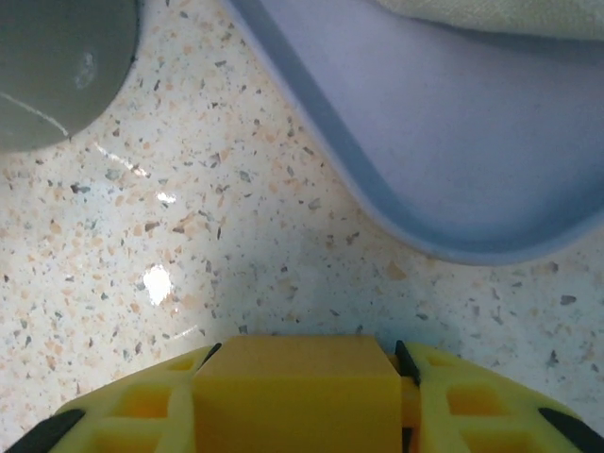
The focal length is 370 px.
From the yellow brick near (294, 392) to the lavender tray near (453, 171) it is 65 mm.
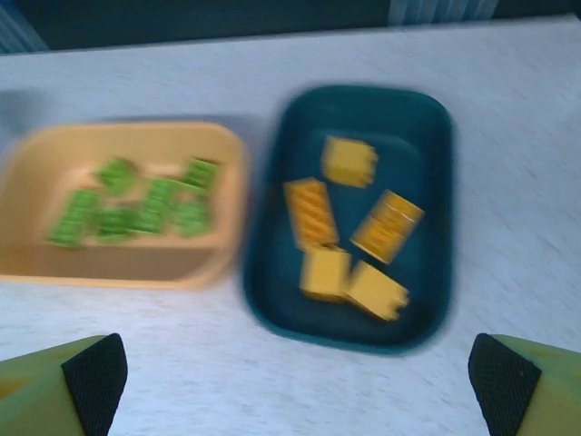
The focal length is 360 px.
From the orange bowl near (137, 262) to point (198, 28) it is 329 mm.
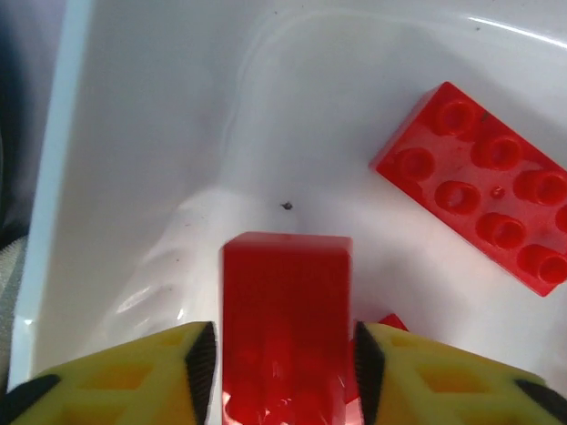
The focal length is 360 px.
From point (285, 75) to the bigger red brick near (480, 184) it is 70 mm.
